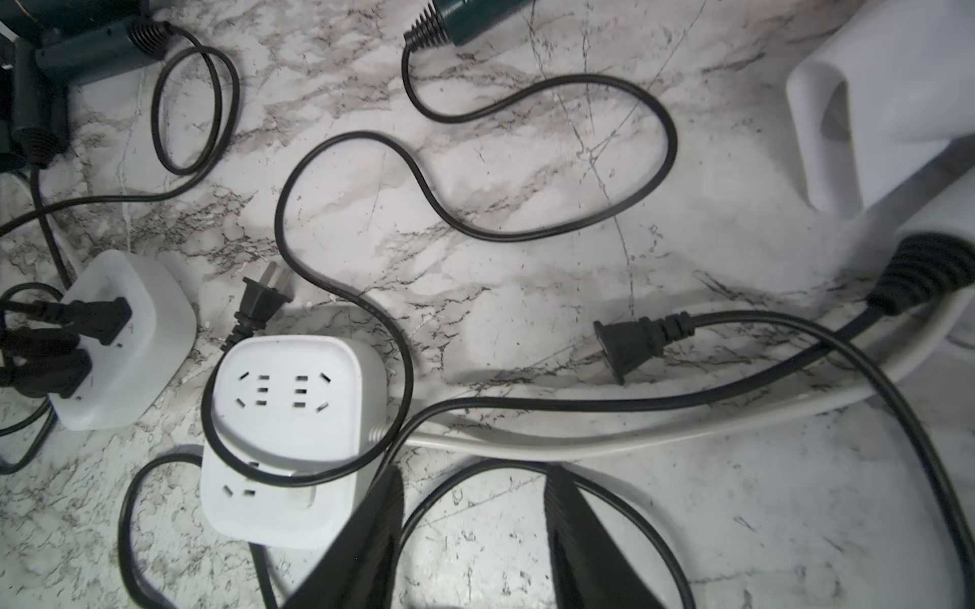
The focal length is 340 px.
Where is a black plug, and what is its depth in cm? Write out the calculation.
Location: (635, 341)
Edge pixels: (604, 355), (691, 322)
Span in the image = √((691 - 604)² + (355 - 322)²) = 93 px
Physical span ≈ 4.0 cm
Distance from the camera = focal length · physical span / span in the image = 340 · 4.0 / 93 = 14.6 cm
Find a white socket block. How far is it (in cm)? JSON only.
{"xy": [133, 364], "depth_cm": 21.8}
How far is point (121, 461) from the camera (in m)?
0.244
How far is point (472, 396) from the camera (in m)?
0.188
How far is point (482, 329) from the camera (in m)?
0.194
